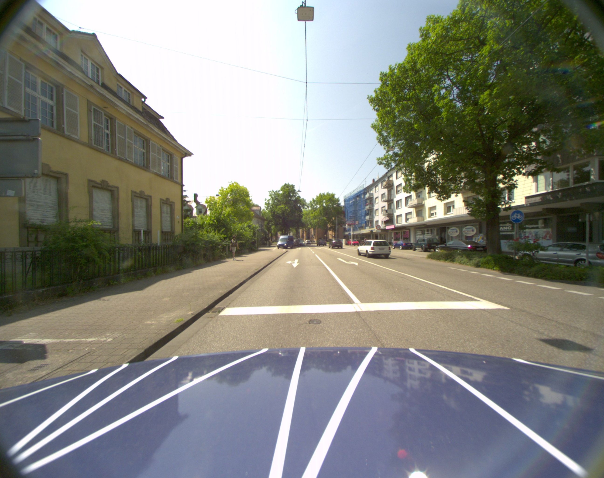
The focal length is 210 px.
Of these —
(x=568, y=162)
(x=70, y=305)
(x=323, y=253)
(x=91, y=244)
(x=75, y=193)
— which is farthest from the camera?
(x=323, y=253)

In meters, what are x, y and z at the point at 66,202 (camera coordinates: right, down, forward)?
(-10.17, -1.65, 9.12)

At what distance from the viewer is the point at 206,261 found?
1385cm

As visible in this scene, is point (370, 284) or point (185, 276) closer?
point (370, 284)

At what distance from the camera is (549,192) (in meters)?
13.8

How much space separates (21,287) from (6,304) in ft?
5.21

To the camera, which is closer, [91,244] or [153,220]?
[91,244]

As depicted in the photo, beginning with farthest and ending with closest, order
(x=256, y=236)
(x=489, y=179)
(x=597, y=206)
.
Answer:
(x=256, y=236)
(x=597, y=206)
(x=489, y=179)

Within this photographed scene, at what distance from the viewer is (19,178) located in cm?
396

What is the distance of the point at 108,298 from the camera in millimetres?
6087

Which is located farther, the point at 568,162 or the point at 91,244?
the point at 568,162

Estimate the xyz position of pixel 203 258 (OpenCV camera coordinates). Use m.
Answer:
(-6.65, 1.13, 14.08)

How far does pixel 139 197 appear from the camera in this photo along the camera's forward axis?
42.7ft

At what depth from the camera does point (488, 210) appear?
11.2 meters

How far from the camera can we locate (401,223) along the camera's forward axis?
39536 millimetres

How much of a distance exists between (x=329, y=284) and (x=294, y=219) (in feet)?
176

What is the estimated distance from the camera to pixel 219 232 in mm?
19547

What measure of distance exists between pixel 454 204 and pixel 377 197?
27273 millimetres

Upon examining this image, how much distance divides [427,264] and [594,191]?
896 cm

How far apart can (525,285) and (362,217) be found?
5508 cm

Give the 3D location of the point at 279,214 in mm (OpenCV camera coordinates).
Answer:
(-6011, -6710, 53365)

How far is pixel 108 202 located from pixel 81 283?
22.7ft

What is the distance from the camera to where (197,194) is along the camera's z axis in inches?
1987
